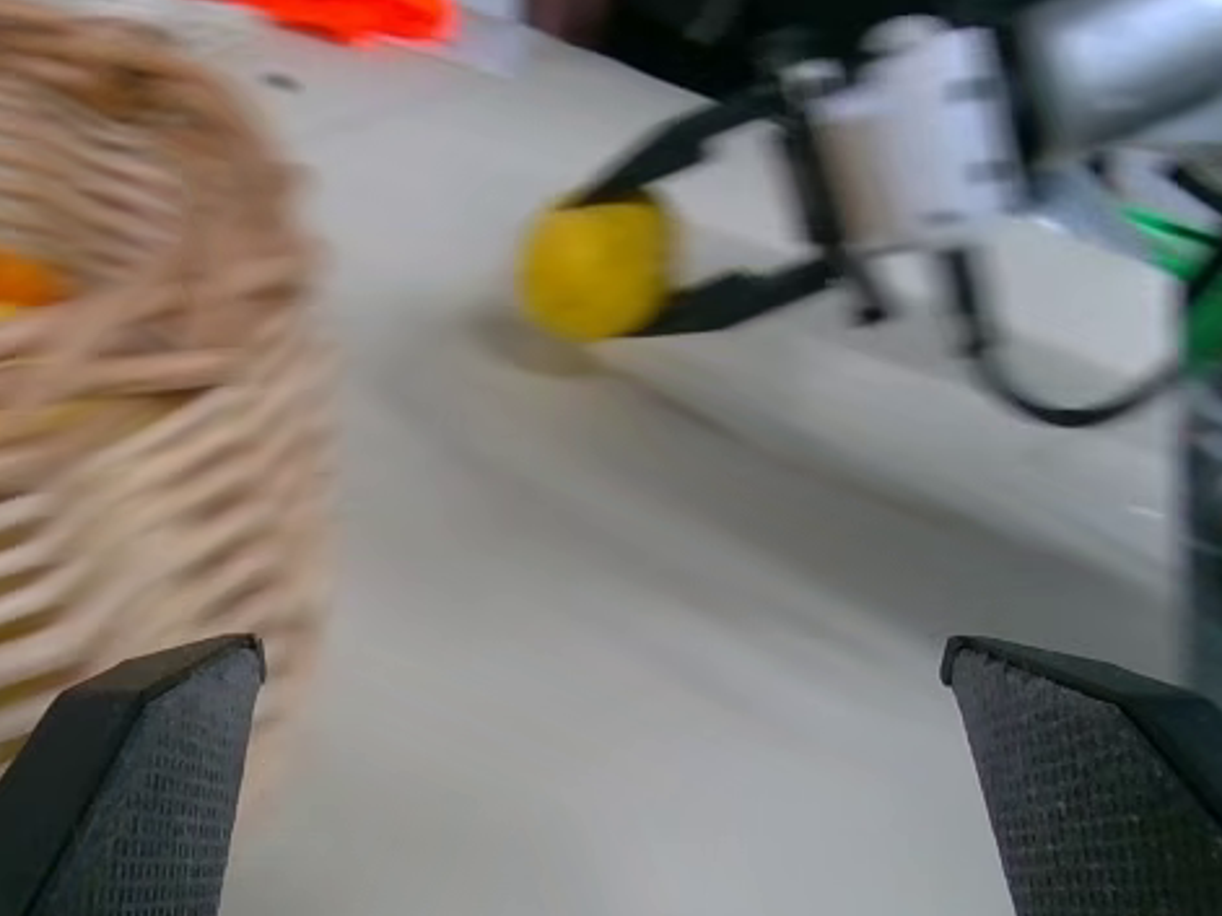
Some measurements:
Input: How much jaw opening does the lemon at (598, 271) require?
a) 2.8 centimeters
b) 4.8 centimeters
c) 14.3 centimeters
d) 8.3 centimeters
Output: b) 4.8 centimeters
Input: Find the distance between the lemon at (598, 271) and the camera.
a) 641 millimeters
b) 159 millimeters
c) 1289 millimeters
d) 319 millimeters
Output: d) 319 millimeters
